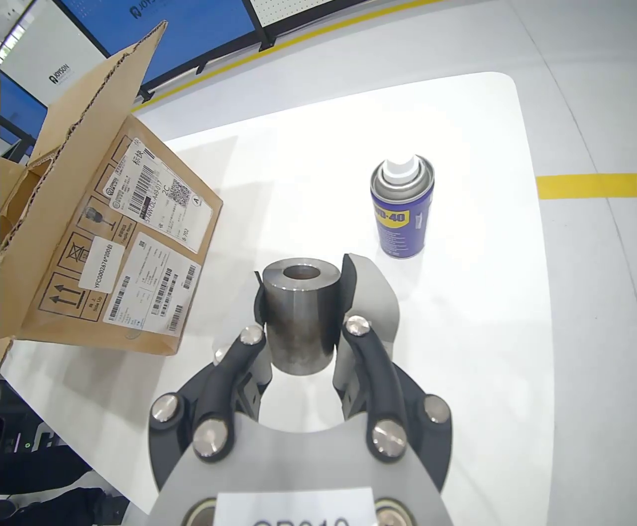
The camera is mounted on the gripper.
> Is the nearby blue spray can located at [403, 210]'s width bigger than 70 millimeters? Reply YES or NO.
NO
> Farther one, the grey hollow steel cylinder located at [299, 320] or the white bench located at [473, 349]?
the white bench
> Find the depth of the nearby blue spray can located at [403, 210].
about 173 millimeters
